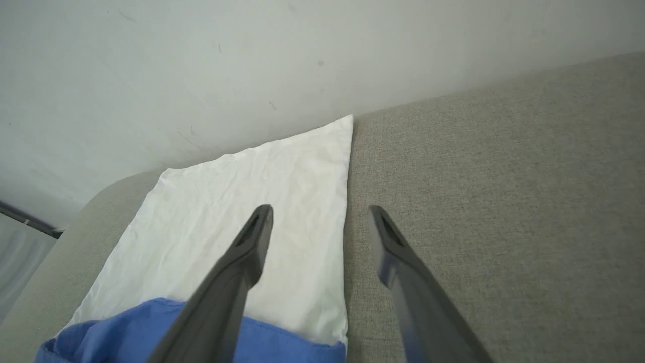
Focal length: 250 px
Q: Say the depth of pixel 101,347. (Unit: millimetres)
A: 219 millimetres
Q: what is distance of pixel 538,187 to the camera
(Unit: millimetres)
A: 184 millimetres
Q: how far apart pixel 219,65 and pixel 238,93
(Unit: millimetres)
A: 58 millimetres
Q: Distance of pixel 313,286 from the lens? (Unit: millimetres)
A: 193 millimetres
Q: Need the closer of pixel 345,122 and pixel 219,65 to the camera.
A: pixel 345,122
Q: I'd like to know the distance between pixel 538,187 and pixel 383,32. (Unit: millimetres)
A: 293 millimetres
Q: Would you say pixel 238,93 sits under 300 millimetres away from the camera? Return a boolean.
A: false
